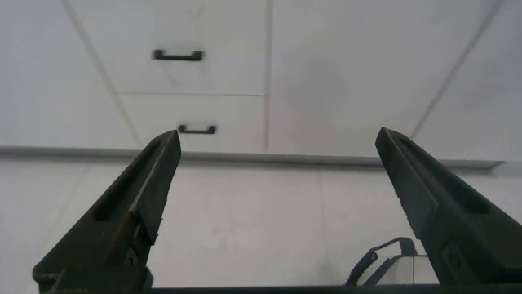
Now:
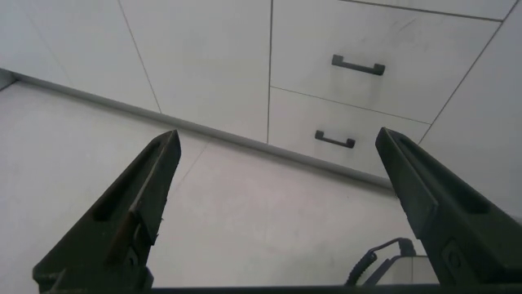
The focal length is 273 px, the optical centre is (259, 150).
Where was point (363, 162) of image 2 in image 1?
[241, 143]
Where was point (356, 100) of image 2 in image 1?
[205, 86]
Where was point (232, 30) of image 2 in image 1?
[58, 40]
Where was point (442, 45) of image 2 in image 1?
[247, 21]
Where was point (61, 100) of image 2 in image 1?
out of view
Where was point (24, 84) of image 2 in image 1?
out of view
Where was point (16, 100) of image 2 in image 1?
out of view
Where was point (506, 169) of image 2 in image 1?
[352, 120]
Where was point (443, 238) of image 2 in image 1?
on the gripper
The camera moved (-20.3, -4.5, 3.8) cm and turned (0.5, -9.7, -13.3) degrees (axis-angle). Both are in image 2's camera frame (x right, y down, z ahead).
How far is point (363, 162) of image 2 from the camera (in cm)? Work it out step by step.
Same point in image 1: (241, 143)
Lens distortion: small
Without the rotation = (241, 143) rotated by (-0.5, 9.7, 13.3) degrees = (289, 147)
Disparity in x = 289 - 363 = -74 px
Pixels from centre = 289 - 259 = 30 px
Depth = (focal length * move right - pixels from centre * move ahead) / disparity = (273 * (-20.3) - 30 * 3.8) / (-74) = (-5541.9 - 114) / (-74) = -5655.9 / (-74) = 76.4 cm
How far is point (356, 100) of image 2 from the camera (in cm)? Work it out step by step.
Same point in image 1: (205, 86)
Lens distortion: small
Without the rotation = (205, 86) rotated by (-0.5, 9.7, 13.3) degrees = (267, 84)
Disparity in x = 267 - 356 = -89 px
Pixels from centre = 267 - 259 = 8 px
Depth = (focal length * move right - pixels from centre * move ahead) / disparity = (273 * (-20.3) - 8 * 3.8) / (-89) = (-5541.9 - 30.4) / (-89) = -5572.3 / (-89) = 62.6 cm
